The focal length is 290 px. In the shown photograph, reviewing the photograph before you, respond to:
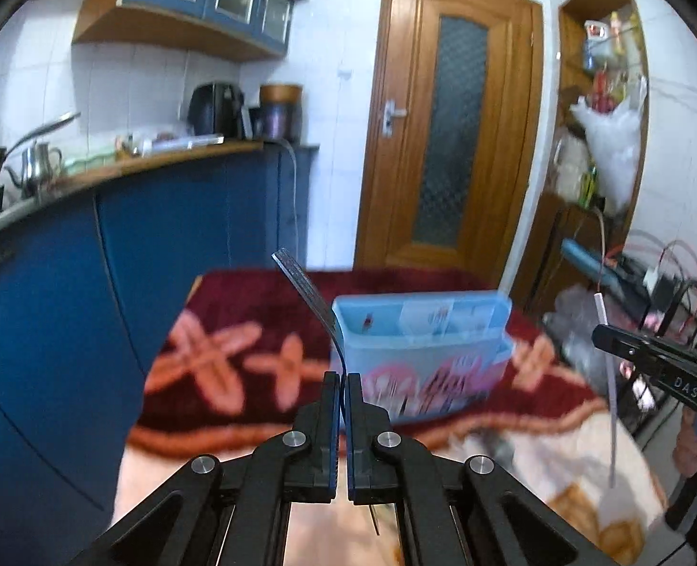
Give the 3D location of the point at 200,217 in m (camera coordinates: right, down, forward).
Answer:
(-0.422, -0.195, 0.758)

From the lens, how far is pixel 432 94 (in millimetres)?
1158

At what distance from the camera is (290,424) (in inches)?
9.68

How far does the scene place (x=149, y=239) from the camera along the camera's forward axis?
22.77 inches

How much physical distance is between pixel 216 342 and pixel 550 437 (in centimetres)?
41.5

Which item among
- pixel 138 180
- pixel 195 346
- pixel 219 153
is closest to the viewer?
pixel 195 346

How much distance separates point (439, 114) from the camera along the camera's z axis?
1207mm

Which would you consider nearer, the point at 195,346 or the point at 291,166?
the point at 195,346

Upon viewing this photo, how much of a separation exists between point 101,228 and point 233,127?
76.5cm

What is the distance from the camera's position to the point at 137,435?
0.650ft

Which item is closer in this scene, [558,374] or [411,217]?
[558,374]

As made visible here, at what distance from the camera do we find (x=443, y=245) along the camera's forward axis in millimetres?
1517

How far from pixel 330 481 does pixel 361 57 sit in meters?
1.662

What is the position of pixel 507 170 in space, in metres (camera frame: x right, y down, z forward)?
(0.805, -0.587, 1.264)

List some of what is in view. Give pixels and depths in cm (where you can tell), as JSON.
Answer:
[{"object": "table", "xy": [237, 354], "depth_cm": 32.0}, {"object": "metal fork", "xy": [311, 302]}, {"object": "wooden door", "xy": [451, 135], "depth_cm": 124.9}, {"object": "light blue plastic utensil holder", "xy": [423, 354], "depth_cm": 22.3}]

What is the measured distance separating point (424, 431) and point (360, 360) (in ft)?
0.369

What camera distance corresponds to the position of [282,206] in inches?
50.34

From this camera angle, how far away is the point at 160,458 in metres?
0.186
